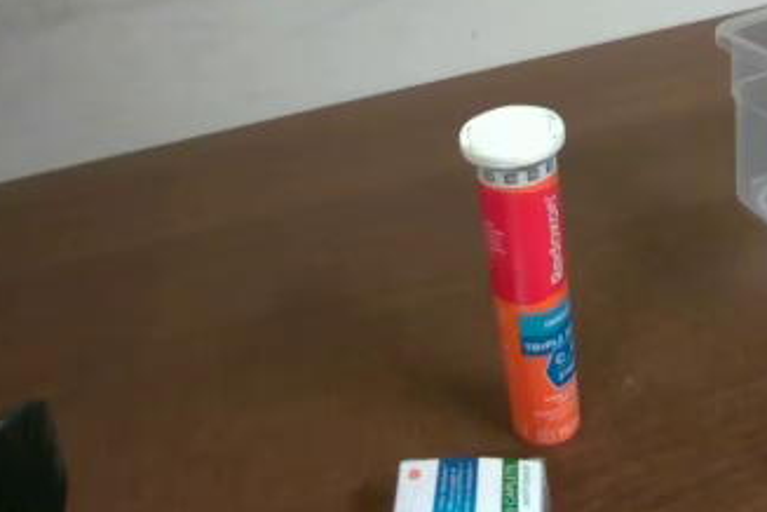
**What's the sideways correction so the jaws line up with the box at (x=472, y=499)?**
0.5 inches to the right

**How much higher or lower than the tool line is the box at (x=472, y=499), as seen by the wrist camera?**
5.5 inches down

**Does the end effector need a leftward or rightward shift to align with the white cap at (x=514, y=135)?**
Right

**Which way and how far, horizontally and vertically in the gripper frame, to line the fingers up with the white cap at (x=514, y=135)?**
1.0 inches to the right, then 1.0 inches down

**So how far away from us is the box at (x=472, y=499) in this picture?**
10.0 inches

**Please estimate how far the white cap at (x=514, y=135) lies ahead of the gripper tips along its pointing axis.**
6.0 inches

